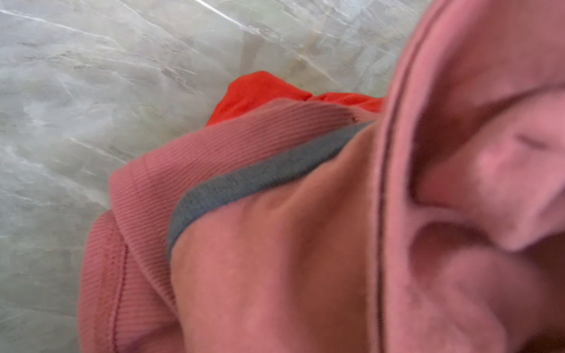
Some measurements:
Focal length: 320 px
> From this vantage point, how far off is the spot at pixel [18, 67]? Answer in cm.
21.9
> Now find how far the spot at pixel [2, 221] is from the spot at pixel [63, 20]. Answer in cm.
16.1
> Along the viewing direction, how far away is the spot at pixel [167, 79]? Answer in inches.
10.0
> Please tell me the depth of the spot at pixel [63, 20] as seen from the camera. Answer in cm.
25.0
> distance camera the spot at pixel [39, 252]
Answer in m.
0.168
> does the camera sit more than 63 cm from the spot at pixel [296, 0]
No
